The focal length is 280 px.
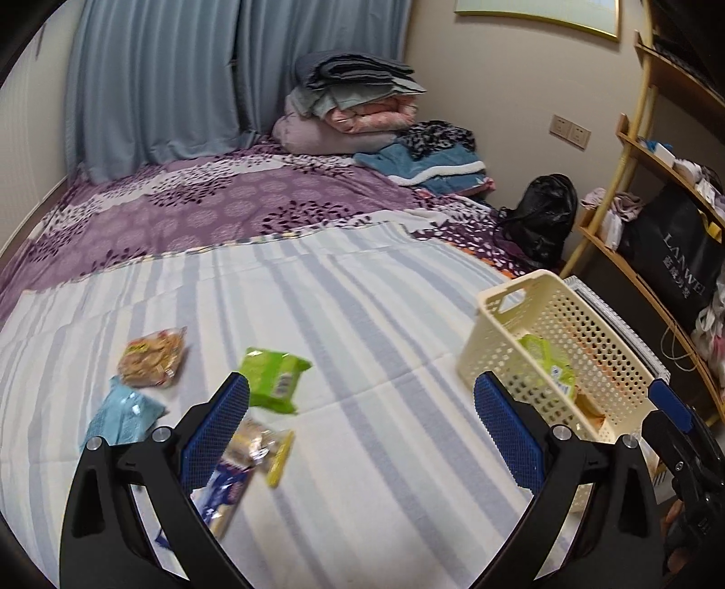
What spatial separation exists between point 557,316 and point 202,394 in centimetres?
47.0

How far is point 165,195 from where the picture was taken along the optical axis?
2.477 feet

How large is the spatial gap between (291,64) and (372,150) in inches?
27.48

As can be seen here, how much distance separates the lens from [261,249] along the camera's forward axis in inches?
23.55

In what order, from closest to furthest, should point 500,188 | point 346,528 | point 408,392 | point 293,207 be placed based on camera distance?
point 346,528
point 408,392
point 293,207
point 500,188

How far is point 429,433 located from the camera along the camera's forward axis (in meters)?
0.254

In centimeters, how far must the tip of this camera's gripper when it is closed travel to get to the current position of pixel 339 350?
20.0

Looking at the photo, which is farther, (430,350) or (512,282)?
(430,350)

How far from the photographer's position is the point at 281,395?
24.4 cm

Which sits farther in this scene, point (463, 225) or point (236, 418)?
point (463, 225)

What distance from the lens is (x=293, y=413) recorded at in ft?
0.837

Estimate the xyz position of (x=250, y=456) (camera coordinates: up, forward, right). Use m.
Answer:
(-0.135, 0.195, -0.092)

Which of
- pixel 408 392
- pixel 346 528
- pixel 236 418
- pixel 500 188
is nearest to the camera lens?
pixel 236 418

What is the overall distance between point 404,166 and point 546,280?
3.154 feet

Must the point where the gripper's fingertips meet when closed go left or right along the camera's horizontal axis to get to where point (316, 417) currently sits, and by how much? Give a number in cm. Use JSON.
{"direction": "left", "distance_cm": 4.2}

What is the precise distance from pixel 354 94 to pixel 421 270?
3.207 ft

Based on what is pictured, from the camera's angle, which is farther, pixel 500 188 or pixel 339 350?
pixel 500 188

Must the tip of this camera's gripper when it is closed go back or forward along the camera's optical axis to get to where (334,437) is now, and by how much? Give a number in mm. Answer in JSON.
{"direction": "forward", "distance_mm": 111}

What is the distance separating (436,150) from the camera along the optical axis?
1.084 meters

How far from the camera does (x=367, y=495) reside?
0.659 ft

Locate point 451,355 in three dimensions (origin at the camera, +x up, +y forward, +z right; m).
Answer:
(-0.074, 0.336, 0.117)

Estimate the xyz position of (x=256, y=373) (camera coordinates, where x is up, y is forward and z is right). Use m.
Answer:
(-0.076, 0.258, -0.103)

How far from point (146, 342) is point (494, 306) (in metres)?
0.393

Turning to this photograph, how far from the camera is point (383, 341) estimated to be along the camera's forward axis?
1.129 feet

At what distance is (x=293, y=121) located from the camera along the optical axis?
110.9 centimetres

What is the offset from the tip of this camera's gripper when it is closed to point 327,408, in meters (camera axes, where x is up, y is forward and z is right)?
(-0.078, 0.135, -0.032)

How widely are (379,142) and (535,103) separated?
0.760 metres
